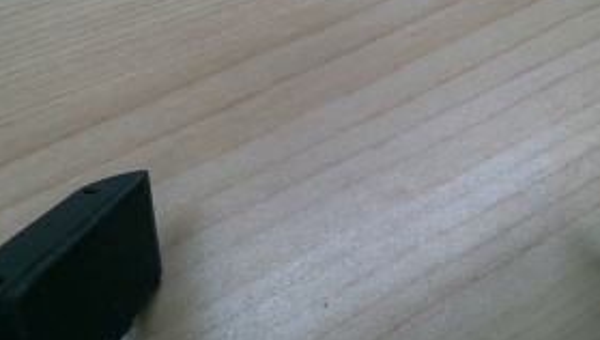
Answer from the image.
How far does the camera sit from pixel (102,7) (mm)? Reply in plain English.
Answer:
It's 139 mm away.
In this picture, how far from the camera is pixel (48,74) (mm)? Reply in plain English.
Answer:
Estimated at 131 mm.
Please tell me whether pixel (351,61) or pixel (491,336) is farther from the camera. Reply in plain English.
Answer:
My answer is pixel (351,61).
distance camera pixel (22,106)
Answer in mm. Reply in plain English.
Answer:
128 mm or so.
Give me the direct distance from pixel (48,74) to pixel (22,106). Answer in mm. Reply in plain English.
Answer:
~11 mm
From pixel (351,61), how far is pixel (491,336) (mm)? Reply in plain English.
Answer:
Straight line: 78 mm.
